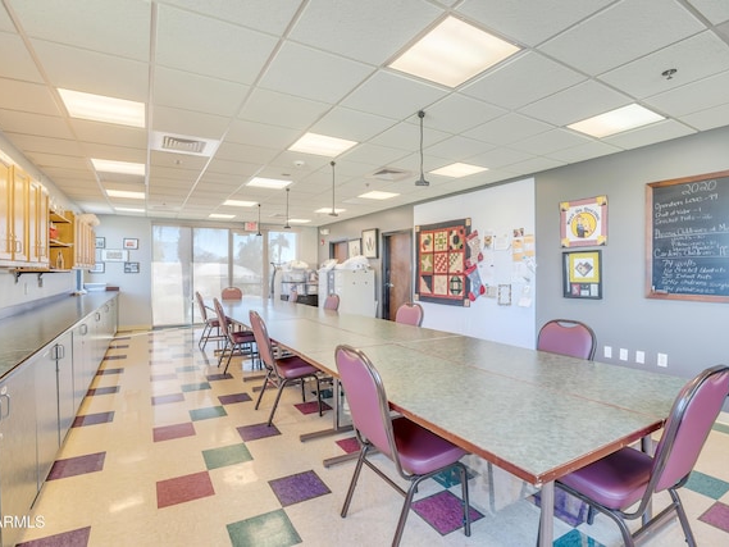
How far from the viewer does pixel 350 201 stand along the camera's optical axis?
6.64 metres

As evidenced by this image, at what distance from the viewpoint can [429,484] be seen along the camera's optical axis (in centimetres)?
224

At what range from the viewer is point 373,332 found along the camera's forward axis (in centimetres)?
337

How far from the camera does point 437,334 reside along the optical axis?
10.7 ft

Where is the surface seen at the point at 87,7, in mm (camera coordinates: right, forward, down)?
(-1292, 1755, -1244)

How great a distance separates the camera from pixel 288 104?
2819 mm

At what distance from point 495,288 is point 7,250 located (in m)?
5.09

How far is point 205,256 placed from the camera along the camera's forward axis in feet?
28.9

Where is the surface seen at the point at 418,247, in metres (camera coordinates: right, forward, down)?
(0.95, 6.68, -0.45)

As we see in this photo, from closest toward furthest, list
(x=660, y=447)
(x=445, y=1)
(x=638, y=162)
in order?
(x=660, y=447)
(x=445, y=1)
(x=638, y=162)

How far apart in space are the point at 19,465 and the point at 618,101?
4216mm

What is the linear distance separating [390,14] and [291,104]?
46.1 inches

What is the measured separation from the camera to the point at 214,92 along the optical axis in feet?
8.60

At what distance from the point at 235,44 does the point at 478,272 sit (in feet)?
14.4

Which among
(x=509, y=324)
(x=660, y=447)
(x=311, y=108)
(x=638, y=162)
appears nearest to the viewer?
(x=660, y=447)

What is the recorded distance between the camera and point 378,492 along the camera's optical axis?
2.15m

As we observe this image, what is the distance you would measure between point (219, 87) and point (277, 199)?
3.83m

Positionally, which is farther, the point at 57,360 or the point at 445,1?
the point at 57,360

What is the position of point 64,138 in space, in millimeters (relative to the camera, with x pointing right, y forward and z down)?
(-2770, 3472, -1243)

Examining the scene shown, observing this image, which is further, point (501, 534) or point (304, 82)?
point (304, 82)

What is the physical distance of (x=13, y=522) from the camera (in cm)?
163

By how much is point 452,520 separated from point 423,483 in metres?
0.35

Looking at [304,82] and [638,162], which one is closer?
[304,82]
